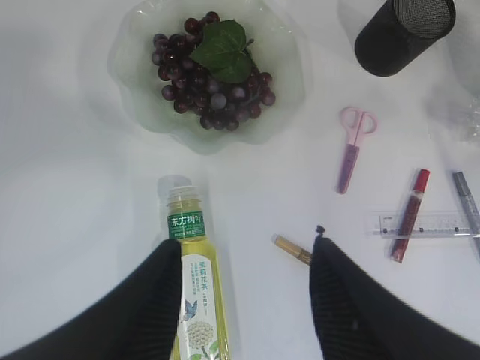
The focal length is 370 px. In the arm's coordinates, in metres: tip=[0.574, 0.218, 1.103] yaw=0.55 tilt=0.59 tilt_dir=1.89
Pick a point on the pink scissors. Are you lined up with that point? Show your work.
Pink scissors: at (357, 129)
Spot straight below the gripper: (203, 249)
Error right in the picture: about 0.210 m
Error up in the picture: about 0.162 m
Picture right, in the arm's axes = (cos(yaw), sin(yaw)) = (cos(0.55), sin(0.55)) = (0.853, 0.523)
Picture up, in the arm's axes = (-sin(yaw), cos(yaw)) = (-0.523, 0.853)
Move = error right * picture right + error up * picture up = 0.210 * (0.853, 0.523) + 0.162 * (-0.523, 0.853) = (0.094, 0.248) m
New position = tip + move = (0.574, 0.218) + (0.094, 0.248) = (0.668, 0.466) m
Length of the move = sqrt(0.094^2 + 0.248^2) = 0.265 m
Lined up (within 0.02 m)? 0.265 >= 0.02, so no
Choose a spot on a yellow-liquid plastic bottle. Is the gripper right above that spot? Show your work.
Yellow-liquid plastic bottle: at (200, 340)
Spot straight below the gripper: (203, 249)
Error right in the picture: about -0.001 m
Error up in the picture: about -0.089 m
Picture right, in the arm's axes = (cos(yaw), sin(yaw)) = (cos(0.55), sin(0.55)) = (0.853, 0.523)
Picture up, in the arm's axes = (-sin(yaw), cos(yaw)) = (-0.523, 0.853)
Move = error right * picture right + error up * picture up = -0.001 * (0.853, 0.523) + (-0.089) * (-0.523, 0.853) = (0.046, -0.076) m
New position = tip + move = (0.574, 0.218) + (0.046, -0.076) = (0.620, 0.142) m
Length of the move = sqrt(0.046^2 + (-0.076)^2) = 0.089 m
Lined up (within 0.02 m)? 0.089 >= 0.02, so no
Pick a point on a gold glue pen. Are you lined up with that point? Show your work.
Gold glue pen: at (280, 241)
Spot straight below the gripper: (203, 249)
Error right in the picture: about 0.097 m
Error up in the picture: about 0.010 m
Picture right, in the arm's axes = (cos(yaw), sin(yaw)) = (cos(0.55), sin(0.55)) = (0.853, 0.523)
Picture up, in the arm's axes = (-sin(yaw), cos(yaw)) = (-0.523, 0.853)
Move = error right * picture right + error up * picture up = 0.097 * (0.853, 0.523) + 0.010 * (-0.523, 0.853) = (0.078, 0.059) m
New position = tip + move = (0.574, 0.218) + (0.078, 0.059) = (0.652, 0.277) m
Length of the move = sqrt(0.078^2 + 0.059^2) = 0.098 m
Lined up (within 0.02 m)? 0.098 >= 0.02, so no
